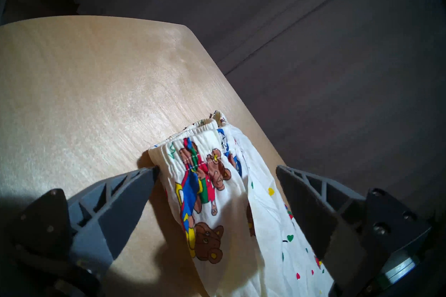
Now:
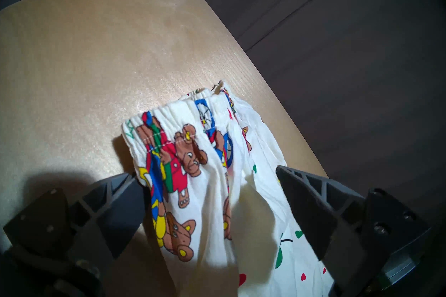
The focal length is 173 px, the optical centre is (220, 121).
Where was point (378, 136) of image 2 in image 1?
[342, 153]
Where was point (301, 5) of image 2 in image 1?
[271, 39]
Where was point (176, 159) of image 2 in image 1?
[208, 176]
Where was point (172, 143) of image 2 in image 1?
[205, 163]
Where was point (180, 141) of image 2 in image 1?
[210, 162]
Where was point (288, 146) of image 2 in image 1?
[270, 164]
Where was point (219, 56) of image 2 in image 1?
[212, 87]
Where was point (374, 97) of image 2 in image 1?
[337, 118]
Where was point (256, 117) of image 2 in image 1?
[247, 141]
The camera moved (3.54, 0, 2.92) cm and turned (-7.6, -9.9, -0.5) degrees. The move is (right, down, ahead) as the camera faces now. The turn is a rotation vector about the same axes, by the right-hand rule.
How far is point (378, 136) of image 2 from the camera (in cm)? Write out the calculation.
In image 1: (342, 153)
Lens distortion: too large to triangulate
Estimated depth ≈ 70.1 cm
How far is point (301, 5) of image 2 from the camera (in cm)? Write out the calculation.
In image 1: (271, 39)
Lens distortion: too large to triangulate
Estimated depth ≈ 62.0 cm
